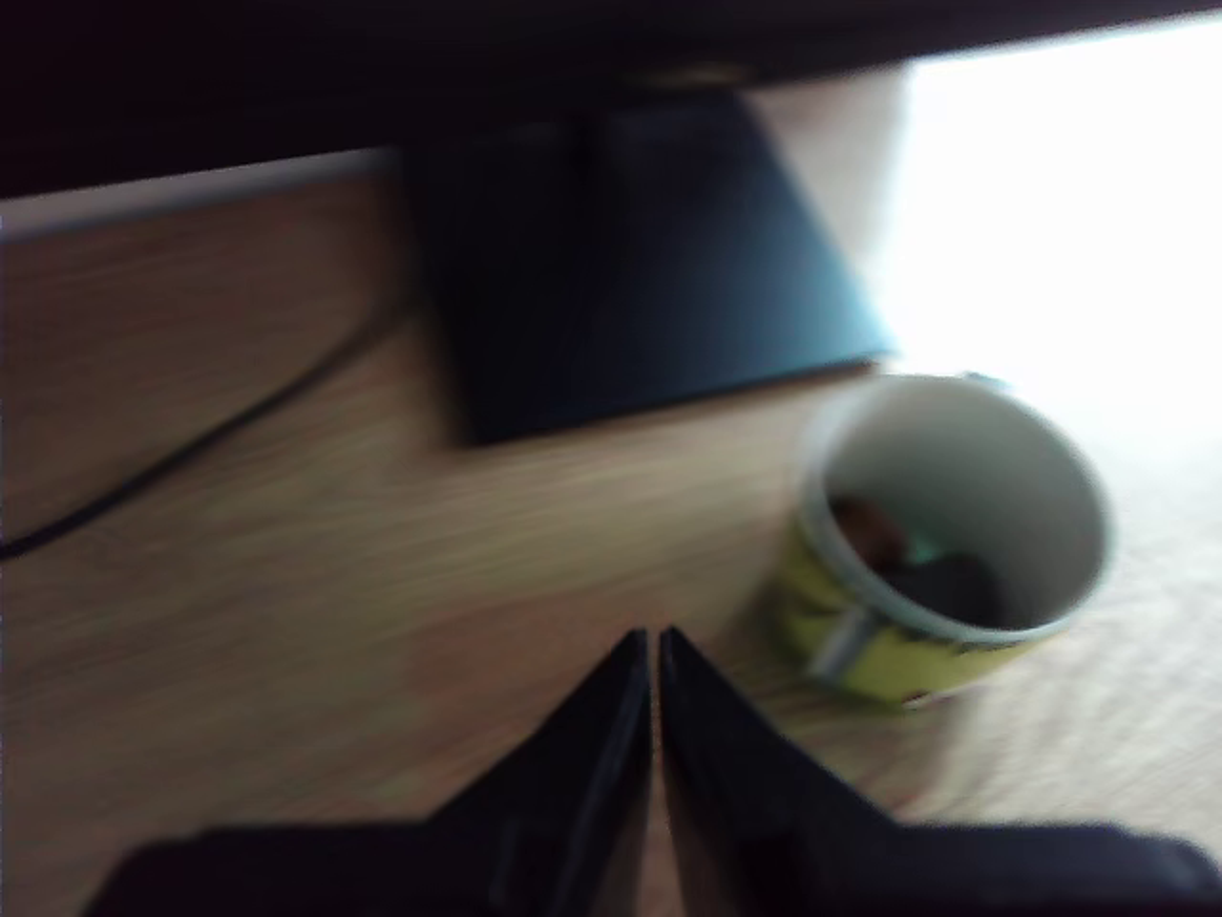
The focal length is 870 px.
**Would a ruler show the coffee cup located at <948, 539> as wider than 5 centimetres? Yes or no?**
Yes.

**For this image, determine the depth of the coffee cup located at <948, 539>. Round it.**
Maybe 32 centimetres.

